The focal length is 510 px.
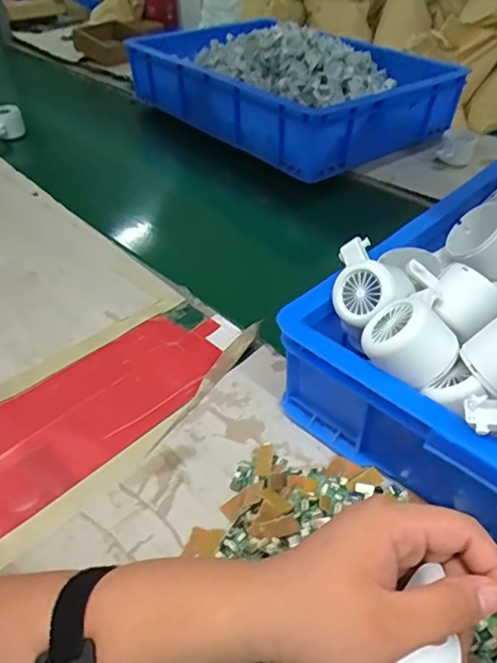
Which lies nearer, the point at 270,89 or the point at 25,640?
the point at 25,640

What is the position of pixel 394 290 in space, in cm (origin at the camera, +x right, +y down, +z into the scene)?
(11.5, -3.2, 40.1)

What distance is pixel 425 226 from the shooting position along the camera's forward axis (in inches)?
20.93

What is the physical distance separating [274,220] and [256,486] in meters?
0.572

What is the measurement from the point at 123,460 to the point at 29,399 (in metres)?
0.131

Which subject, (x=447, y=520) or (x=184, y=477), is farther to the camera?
(x=184, y=477)

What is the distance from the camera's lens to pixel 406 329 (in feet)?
1.171

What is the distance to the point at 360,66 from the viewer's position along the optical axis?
37.93 inches

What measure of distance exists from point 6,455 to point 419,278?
39.9cm

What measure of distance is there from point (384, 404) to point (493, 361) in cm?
8.3

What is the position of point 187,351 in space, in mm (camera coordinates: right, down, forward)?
(-67, 22, 562)

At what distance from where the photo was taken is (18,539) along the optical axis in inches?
16.16

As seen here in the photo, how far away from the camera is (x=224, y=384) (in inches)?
20.68

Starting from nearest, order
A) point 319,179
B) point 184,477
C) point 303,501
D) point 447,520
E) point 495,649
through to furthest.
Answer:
1. point 447,520
2. point 495,649
3. point 303,501
4. point 184,477
5. point 319,179

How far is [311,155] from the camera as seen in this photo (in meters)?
0.821

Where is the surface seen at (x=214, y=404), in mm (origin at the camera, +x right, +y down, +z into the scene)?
(-34, 73, 508)

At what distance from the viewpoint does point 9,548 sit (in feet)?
1.325

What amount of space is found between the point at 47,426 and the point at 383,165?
0.687 metres

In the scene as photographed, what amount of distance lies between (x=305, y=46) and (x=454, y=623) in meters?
0.945

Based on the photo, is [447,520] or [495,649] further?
[495,649]

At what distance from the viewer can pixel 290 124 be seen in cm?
79.8

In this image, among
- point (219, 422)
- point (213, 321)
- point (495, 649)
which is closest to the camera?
point (495, 649)

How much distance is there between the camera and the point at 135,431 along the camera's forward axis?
49.2 cm
